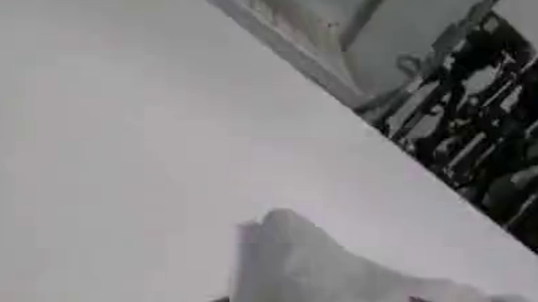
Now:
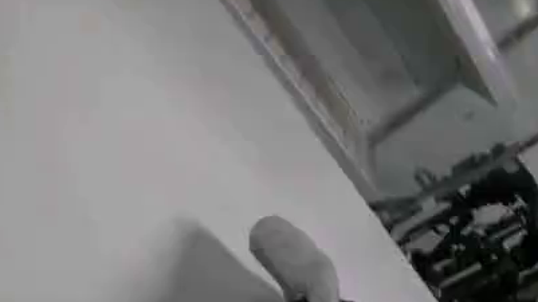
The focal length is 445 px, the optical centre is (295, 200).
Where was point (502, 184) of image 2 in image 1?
[485, 45]
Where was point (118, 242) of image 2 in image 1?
[89, 211]
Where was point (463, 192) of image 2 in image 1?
[448, 66]
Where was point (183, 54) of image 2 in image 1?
[107, 11]
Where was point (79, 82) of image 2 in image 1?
[2, 72]
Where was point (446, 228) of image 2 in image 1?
[440, 108]
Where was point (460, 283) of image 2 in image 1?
[469, 157]
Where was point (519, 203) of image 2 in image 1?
[507, 60]
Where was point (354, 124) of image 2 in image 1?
[323, 31]
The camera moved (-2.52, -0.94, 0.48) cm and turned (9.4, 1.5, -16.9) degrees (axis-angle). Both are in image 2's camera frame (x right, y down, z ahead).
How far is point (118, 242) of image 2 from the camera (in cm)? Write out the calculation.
Same point in image 1: (89, 211)
Lens distortion: small
Corrected for the turn = (89, 211) rotated by (-9.4, -1.5, 16.9) degrees = (68, 221)
Shift in x = 68 − 118 = -50 px
Pixels from centre = 68 − 295 = -227 px
Depth = (focal length × move right − pixels from centre × move ahead) ÷ shift = (445 × (-2.52) − (-227) × 0.48) ÷ (-50) = (-1121.4 − (-108.96)) ÷ (-50) = -1012.44 ÷ (-50) = 20.2 cm
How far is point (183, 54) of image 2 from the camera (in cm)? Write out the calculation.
Same point in image 1: (107, 11)
Lens distortion: small
Corrected for the turn = (107, 11) rotated by (-9.4, -1.5, 16.9) degrees = (155, 45)
Shift in x = 155 − 183 = -28 px
Pixels from centre = 155 − 295 = -140 px
Depth = (focal length × move right − pixels from centre × move ahead) ÷ shift = (445 × (-2.52) − (-140) × 0.48) ÷ (-28) = (-1121.4 − (-67.2)) ÷ (-28) = -1054.2 ÷ (-28) = 37.6 cm
